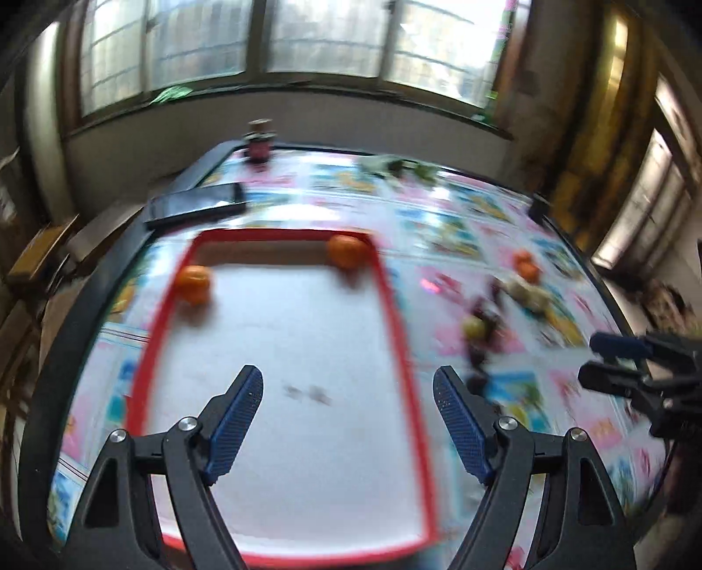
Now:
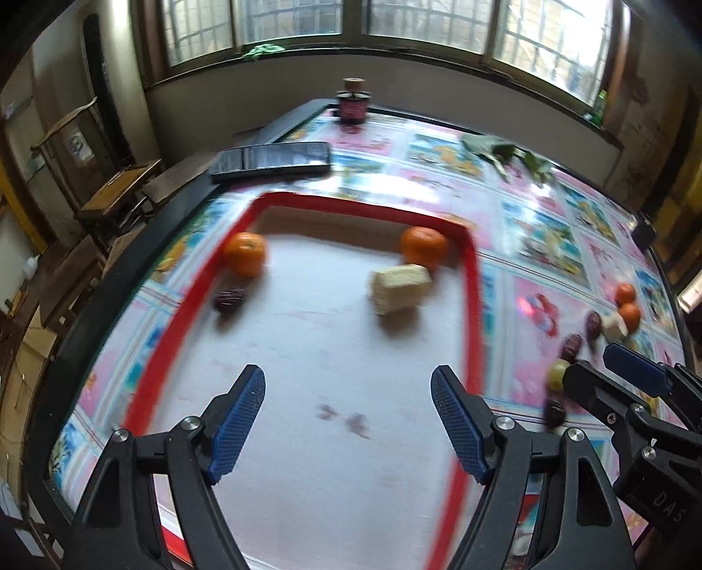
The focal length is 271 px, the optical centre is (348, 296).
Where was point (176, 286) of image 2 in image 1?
[134, 322]
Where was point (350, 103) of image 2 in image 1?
[257, 144]
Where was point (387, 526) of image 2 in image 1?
[374, 473]
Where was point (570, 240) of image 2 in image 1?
[463, 229]
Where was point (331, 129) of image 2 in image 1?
[242, 170]
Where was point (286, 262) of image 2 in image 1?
[230, 285]
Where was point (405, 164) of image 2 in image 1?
[309, 192]
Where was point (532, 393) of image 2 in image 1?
[452, 346]
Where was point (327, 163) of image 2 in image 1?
[243, 201]
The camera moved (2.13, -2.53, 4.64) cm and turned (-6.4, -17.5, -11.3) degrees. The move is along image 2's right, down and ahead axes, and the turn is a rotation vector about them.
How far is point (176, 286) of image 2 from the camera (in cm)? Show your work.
Same point in image 1: (134, 322)
Lens distortion: too large to triangulate
Depth ≈ 21.5 cm
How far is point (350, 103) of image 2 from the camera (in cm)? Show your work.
Same point in image 1: (257, 144)
Lens distortion: too large to triangulate
Depth ≈ 39.6 cm
